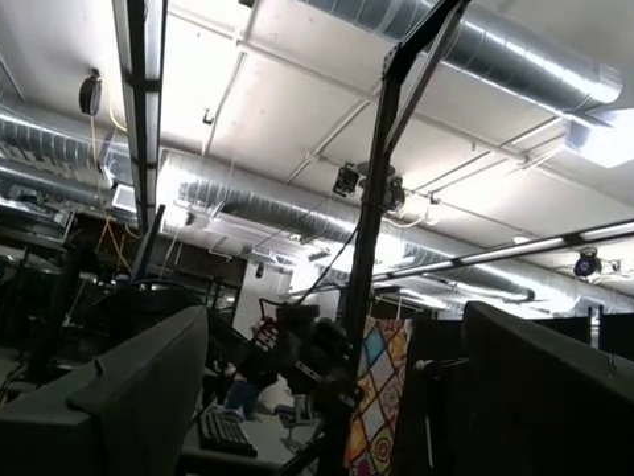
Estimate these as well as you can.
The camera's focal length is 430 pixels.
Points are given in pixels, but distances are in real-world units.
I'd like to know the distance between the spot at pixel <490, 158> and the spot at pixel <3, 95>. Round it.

426 centimetres

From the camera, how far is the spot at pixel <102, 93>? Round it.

351 centimetres

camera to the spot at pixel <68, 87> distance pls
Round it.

352 centimetres

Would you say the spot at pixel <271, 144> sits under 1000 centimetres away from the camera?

Yes

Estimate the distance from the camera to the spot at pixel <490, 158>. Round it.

348 centimetres

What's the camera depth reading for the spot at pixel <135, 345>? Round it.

8 centimetres

